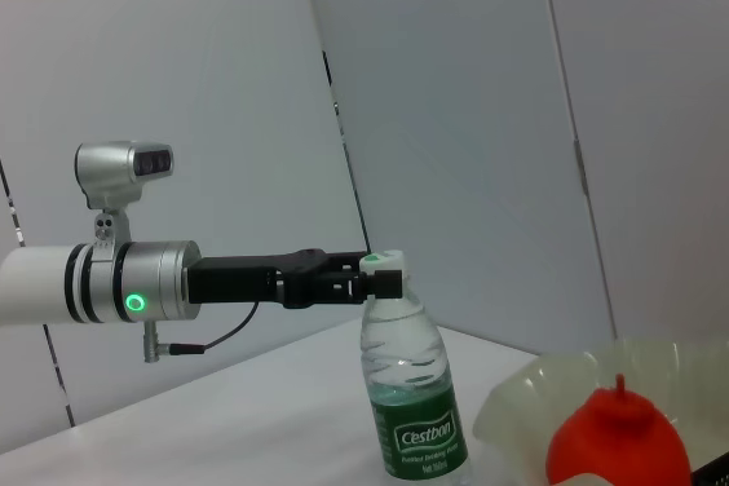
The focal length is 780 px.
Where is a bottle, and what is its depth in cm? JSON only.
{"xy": [406, 366], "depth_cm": 52.5}
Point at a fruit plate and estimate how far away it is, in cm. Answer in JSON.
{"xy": [684, 376], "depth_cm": 57.9}
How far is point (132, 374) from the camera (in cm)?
91.6
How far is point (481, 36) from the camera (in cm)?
72.3
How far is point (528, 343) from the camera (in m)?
0.783
